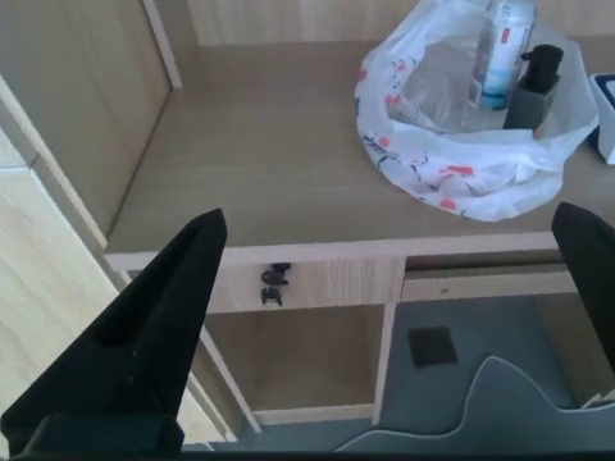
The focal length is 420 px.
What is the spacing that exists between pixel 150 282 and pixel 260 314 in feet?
2.928

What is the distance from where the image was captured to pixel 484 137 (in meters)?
0.425

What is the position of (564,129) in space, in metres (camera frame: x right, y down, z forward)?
(0.294, -0.115, 0.455)

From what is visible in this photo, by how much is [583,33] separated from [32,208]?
33.97 inches

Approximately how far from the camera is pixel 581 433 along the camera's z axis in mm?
886

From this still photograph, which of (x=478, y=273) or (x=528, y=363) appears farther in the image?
(x=528, y=363)

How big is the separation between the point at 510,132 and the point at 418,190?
0.367ft

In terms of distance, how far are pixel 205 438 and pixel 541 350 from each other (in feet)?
2.680

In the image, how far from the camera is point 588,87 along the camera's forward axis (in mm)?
456

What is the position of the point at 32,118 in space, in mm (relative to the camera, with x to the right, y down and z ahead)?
(-220, -90, 363)

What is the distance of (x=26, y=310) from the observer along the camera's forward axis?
517 mm

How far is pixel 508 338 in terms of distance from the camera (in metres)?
1.027

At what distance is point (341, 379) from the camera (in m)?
0.901

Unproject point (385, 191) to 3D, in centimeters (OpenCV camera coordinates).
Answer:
(9.1, -4.4, 48.4)

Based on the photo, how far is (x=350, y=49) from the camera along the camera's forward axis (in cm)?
70.8

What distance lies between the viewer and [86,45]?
0.442 meters

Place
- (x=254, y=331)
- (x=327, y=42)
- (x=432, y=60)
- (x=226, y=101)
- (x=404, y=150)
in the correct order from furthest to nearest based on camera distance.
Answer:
(x=254, y=331), (x=327, y=42), (x=226, y=101), (x=432, y=60), (x=404, y=150)

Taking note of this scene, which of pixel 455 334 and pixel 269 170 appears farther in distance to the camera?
pixel 455 334

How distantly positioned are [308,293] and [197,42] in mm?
482

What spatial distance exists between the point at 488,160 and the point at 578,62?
0.196 meters

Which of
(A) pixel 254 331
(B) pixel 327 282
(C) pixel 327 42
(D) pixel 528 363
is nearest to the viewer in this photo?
(B) pixel 327 282

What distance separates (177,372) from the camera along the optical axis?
0.101 m

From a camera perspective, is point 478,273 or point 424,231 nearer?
point 424,231
